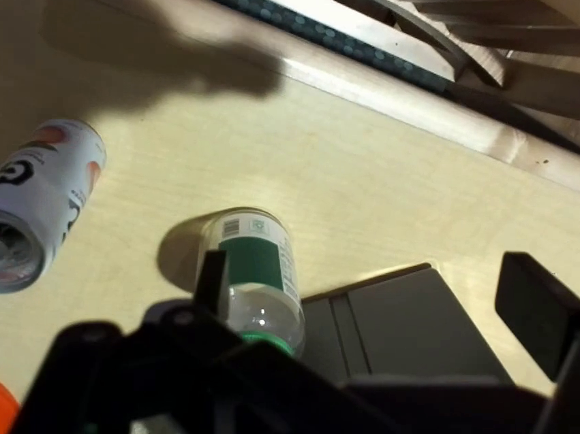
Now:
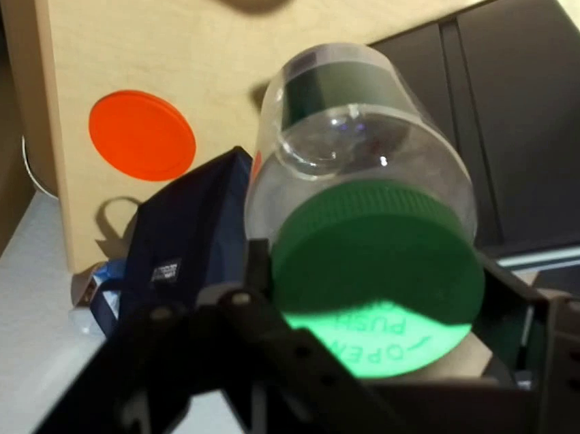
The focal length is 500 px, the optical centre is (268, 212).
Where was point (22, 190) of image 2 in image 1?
out of view
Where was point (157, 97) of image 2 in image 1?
out of view
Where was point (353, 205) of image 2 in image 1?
moved
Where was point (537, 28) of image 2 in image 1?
[443, 334]
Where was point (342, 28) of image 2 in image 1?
hidden
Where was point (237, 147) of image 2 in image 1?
hidden
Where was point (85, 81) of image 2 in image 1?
out of view
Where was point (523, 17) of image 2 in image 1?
[422, 312]
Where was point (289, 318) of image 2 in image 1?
moved
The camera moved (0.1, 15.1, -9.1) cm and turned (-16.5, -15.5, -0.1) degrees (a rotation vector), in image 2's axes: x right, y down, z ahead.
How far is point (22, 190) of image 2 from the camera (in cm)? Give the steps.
Match in image 1: out of view, so can't triangulate
Depth: about 92.9 cm
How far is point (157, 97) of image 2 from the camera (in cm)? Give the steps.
Match in image 1: out of view, so can't triangulate
Depth: about 66.6 cm
